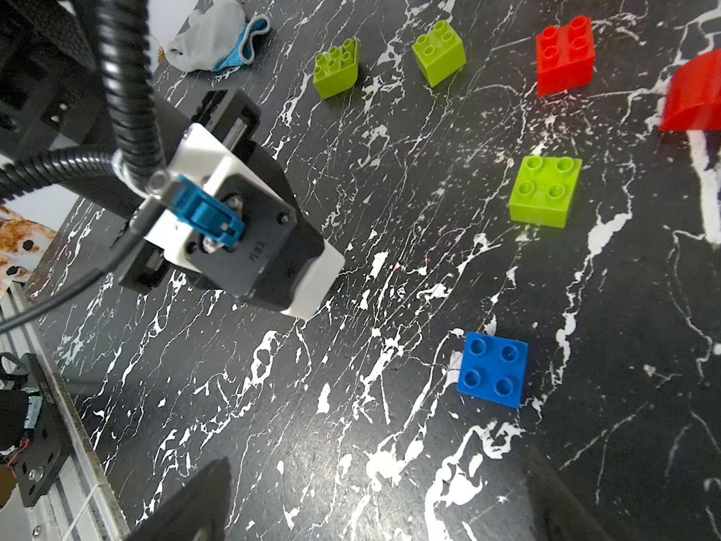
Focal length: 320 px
Exercise: find the lateral displacement from the fingertips to the blue brick at (493,369). Round it.
About 2 inches right.
Project the fingertip-to-blue brick at (493,369) vector onto the approach axis: how long is it? Round it.
Approximately 3 inches.
